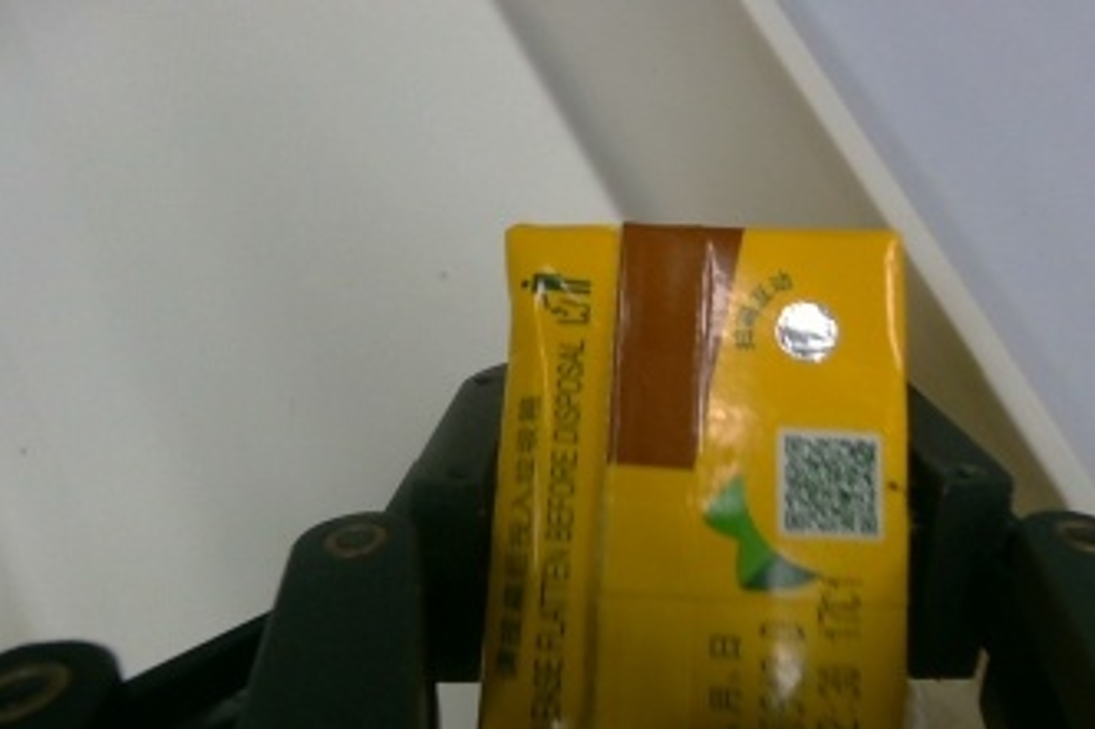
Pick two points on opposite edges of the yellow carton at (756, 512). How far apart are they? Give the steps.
Physical size ≈ 4.2 cm
Endpoints: (499, 506), (905, 517)
Size in pixels = √((905 - 499)² + (517 - 506)²) = 406 px
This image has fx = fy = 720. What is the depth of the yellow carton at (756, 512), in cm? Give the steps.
Distance = focal length × physical size / size in pixels = 720 × 4.2 / 406 = 7.4 cm
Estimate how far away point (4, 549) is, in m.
0.168
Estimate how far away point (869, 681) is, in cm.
7.1
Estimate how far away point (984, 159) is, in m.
0.191
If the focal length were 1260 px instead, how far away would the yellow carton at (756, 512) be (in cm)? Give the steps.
Distance = focal length × physical size / size in pixels = 1260 × 4.2 / 406 = 13.0 cm
